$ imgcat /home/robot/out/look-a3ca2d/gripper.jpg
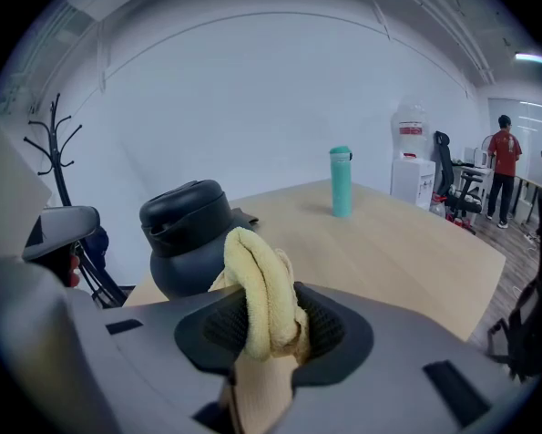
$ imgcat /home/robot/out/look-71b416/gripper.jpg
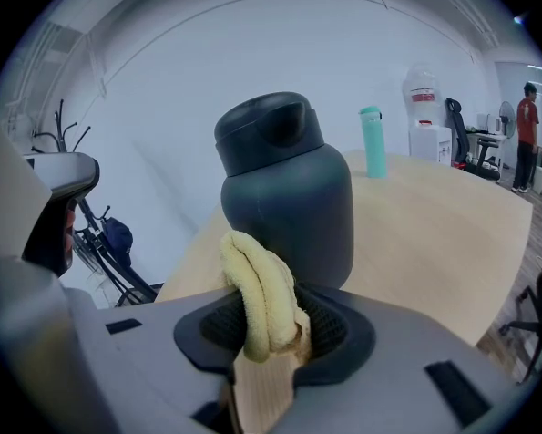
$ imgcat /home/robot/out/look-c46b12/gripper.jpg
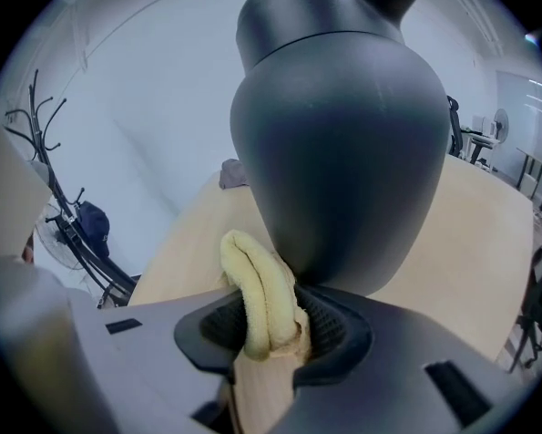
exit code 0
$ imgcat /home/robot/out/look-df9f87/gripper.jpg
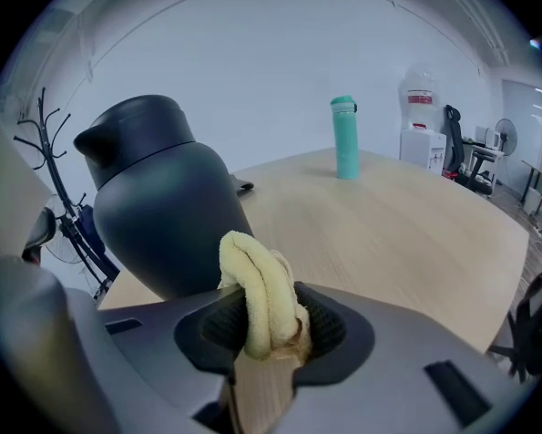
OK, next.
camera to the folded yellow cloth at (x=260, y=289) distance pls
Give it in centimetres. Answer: 9.2
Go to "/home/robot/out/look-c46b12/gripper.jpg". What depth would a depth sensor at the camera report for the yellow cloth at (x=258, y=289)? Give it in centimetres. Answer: 9.1
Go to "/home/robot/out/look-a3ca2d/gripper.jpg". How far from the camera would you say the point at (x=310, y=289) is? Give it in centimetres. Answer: 9.4
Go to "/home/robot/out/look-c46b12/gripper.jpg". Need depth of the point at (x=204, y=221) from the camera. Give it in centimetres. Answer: 36.0
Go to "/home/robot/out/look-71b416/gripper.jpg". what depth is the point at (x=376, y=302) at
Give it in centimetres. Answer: 6.1
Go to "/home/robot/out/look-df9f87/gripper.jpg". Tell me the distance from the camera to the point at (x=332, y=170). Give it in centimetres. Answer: 45.8
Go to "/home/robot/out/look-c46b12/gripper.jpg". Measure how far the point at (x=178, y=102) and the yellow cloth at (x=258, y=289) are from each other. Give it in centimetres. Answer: 104.9
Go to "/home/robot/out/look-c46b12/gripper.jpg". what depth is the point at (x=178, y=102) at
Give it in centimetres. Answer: 60.0
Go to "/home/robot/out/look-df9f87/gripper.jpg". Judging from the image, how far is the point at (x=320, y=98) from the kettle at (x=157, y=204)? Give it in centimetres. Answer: 104.4
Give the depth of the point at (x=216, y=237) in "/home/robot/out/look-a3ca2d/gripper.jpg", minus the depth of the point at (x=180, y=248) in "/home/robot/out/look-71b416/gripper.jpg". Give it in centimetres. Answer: -114.2
